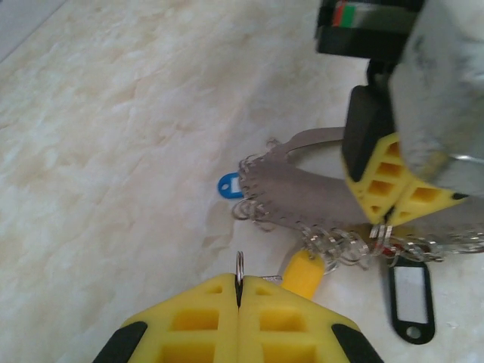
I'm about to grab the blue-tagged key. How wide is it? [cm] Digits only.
1.7

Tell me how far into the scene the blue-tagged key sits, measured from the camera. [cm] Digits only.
23.9

